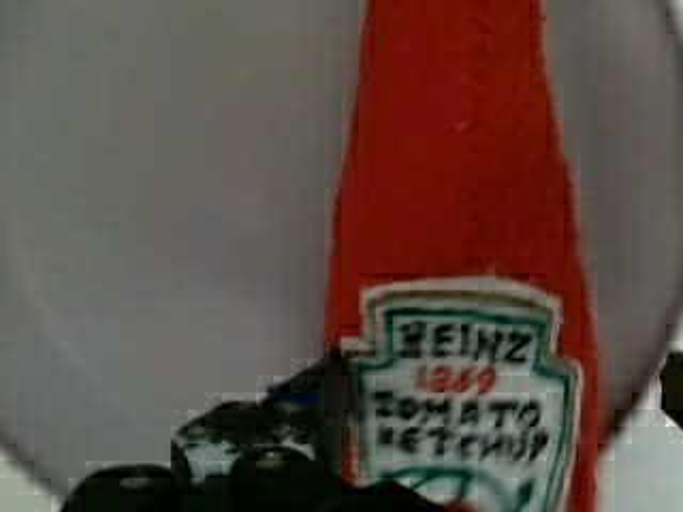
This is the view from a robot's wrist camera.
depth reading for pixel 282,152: 20 cm
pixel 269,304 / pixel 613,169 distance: 11 cm
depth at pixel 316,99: 20 cm
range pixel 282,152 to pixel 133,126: 5 cm
